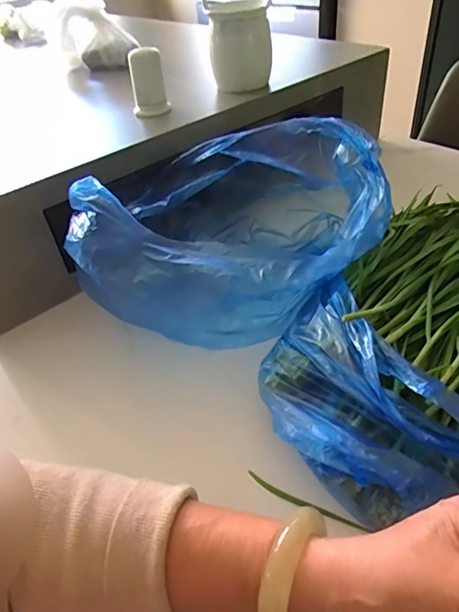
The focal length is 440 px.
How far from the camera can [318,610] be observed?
0.711 feet

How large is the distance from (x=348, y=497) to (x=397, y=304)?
6.89 inches

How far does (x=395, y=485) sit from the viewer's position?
0.285m

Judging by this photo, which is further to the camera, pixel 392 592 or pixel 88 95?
pixel 88 95

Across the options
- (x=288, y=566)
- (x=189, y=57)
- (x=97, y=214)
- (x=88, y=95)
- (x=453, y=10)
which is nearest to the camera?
(x=288, y=566)

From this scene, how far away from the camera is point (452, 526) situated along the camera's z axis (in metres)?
0.223

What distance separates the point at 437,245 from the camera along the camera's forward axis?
18.94 inches

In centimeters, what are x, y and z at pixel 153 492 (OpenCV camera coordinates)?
(-4.7, 11.5, 27.2)

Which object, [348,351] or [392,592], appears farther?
[348,351]

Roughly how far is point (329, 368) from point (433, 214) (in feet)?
0.994

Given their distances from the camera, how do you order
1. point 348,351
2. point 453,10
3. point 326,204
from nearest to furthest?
point 348,351 < point 326,204 < point 453,10

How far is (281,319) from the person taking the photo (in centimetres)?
42.0

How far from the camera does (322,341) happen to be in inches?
13.89

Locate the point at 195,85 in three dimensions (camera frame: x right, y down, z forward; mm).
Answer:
(-71, -468, 939)

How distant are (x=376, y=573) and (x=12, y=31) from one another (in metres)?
1.321

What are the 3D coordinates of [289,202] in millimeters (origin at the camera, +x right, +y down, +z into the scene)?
(76, -131, 560)

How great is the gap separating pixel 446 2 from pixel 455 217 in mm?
1421

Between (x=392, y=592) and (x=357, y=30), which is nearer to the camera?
(x=392, y=592)

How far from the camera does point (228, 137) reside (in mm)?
475

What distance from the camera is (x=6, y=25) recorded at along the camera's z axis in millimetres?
1064

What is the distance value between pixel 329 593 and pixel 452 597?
54mm

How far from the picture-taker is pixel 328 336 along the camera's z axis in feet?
1.156

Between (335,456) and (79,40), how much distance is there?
820 millimetres
